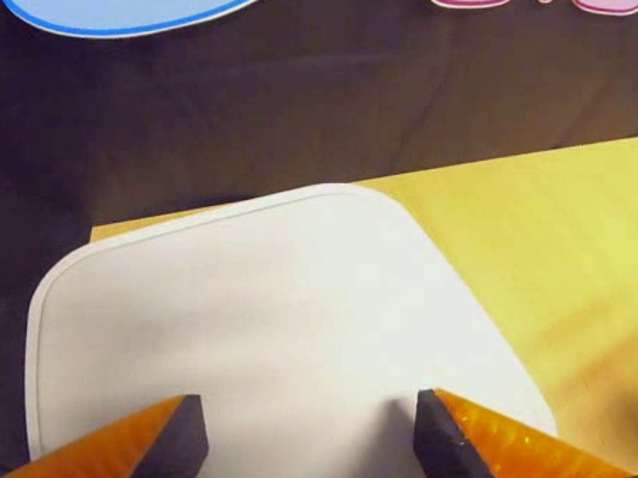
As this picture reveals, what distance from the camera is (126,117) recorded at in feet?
1.454

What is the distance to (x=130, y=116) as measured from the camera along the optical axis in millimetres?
443

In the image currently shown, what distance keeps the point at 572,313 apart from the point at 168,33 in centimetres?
59.5

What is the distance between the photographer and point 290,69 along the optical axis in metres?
0.449

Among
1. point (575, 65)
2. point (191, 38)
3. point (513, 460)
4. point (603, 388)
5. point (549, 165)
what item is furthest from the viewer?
point (549, 165)

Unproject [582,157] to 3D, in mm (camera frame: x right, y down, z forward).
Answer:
(486, -164, 719)

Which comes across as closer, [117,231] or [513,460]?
[513,460]

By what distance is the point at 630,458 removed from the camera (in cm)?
37.6

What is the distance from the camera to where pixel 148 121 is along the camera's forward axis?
46.1cm

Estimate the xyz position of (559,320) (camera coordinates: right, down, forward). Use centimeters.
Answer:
(30.7, 12.2, 51.1)

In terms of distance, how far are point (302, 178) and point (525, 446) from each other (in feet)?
1.848

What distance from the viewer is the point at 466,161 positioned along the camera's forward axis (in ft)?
2.302

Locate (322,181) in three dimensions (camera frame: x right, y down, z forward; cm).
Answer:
(0.5, -9.6, 65.8)

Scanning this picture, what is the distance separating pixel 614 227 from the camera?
601 millimetres

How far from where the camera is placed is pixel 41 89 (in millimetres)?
367

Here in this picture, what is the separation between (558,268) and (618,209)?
199 millimetres

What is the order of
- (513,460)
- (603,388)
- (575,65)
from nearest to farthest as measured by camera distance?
(513,460)
(603,388)
(575,65)

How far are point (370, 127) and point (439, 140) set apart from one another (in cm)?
12.7

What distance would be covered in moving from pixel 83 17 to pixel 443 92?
436mm

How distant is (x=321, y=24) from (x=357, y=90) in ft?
0.387

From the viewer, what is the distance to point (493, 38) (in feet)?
1.543

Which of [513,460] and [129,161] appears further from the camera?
[129,161]
